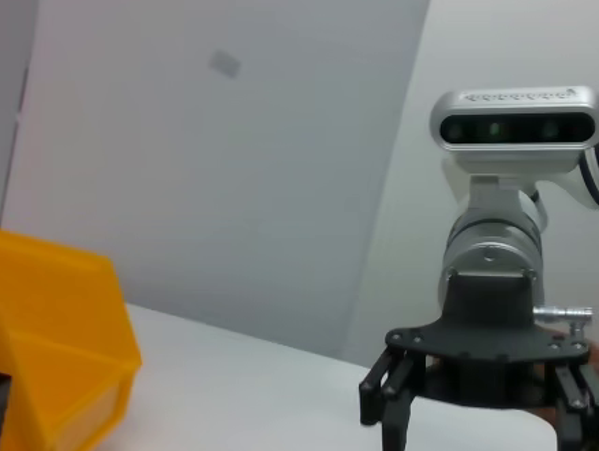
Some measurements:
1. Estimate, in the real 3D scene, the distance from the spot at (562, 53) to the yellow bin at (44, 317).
About 253.8 cm
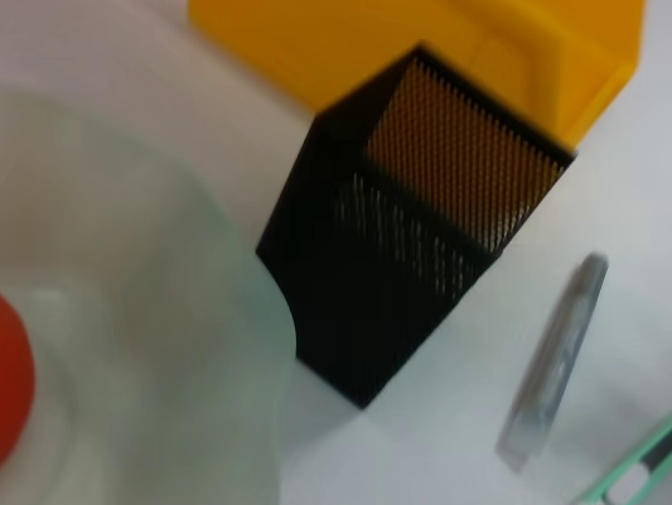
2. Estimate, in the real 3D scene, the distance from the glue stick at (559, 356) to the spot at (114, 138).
About 21.7 cm
